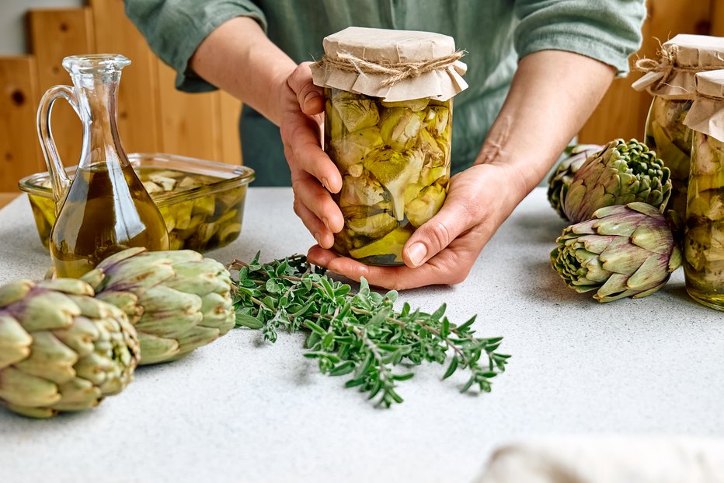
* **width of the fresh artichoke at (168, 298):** 77 millimetres
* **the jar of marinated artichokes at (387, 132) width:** 88 millimetres
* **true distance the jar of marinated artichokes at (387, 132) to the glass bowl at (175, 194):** 207 millimetres
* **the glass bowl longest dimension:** 189 millimetres
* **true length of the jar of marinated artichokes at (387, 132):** 165 millimetres
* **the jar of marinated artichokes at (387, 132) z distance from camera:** 797 millimetres
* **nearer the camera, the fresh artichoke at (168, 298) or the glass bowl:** The fresh artichoke
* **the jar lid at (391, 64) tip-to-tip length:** 104 millimetres
